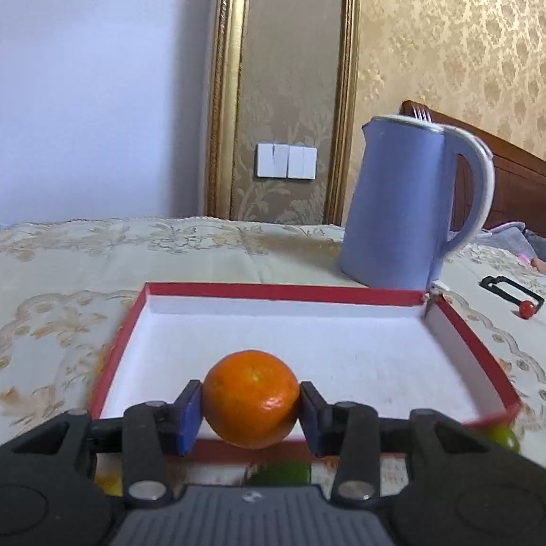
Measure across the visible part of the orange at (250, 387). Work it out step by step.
Actual size ≈ 4.0 cm
Edge pixels: (244, 447), (254, 350)
Apparent size = √((254 - 244)² + (447 - 350)²) = 98 px
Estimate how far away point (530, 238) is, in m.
1.252
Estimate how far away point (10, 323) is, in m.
0.314
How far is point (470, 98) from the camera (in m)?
1.033
